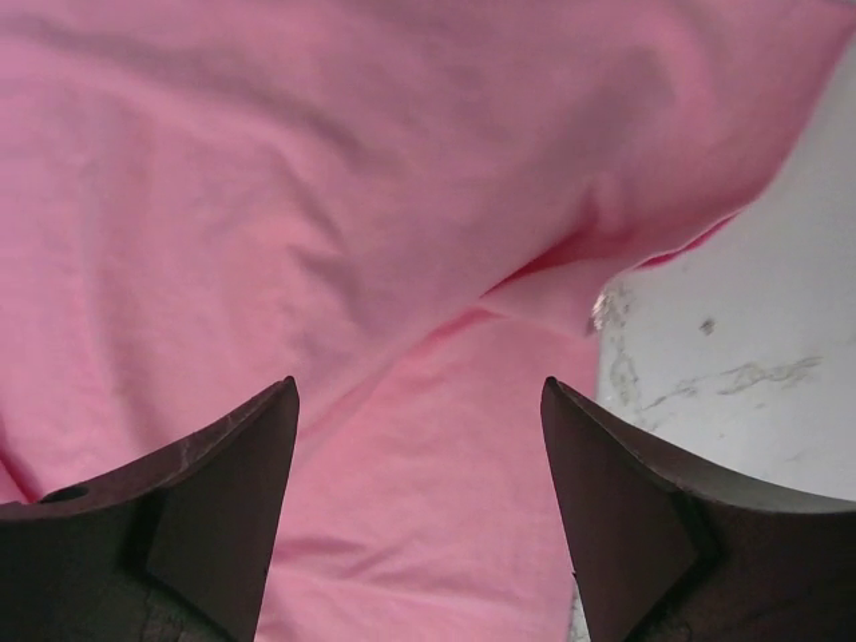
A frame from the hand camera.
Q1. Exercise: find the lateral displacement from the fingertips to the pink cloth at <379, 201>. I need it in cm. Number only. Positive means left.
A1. 1.8

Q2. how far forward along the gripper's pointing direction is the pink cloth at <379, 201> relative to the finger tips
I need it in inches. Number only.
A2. 4.5

